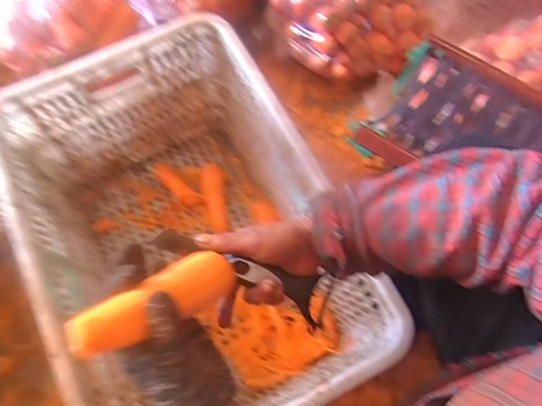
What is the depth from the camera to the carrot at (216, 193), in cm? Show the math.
Opposite edges: (212, 163), (216, 232)
Actual size across the line of sight: about 15.2 cm
Size in the image = sqrt((216 - 212)^2 + (232 - 163)^2) = 69 px
Focal length: about 390 px
Depth = focal length * actual size / size in the image = 390 * 15.2 / 69 = 85.9 cm
